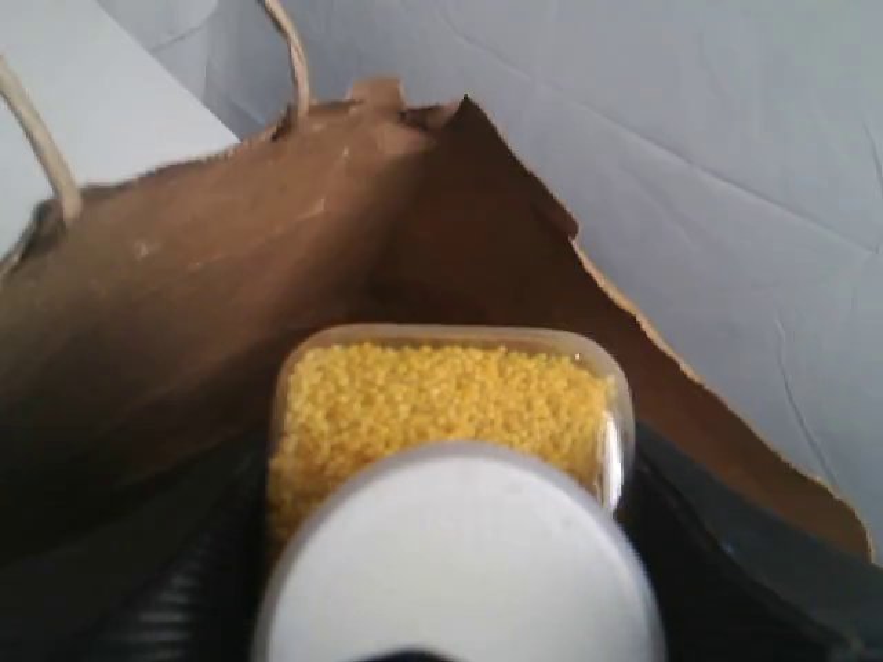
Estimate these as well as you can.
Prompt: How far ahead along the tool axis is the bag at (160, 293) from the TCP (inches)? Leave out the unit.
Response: 3.5

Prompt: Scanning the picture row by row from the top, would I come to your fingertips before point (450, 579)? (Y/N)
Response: Y

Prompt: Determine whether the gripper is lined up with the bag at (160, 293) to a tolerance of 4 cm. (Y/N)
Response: N

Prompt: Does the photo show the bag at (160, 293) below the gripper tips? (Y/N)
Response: N

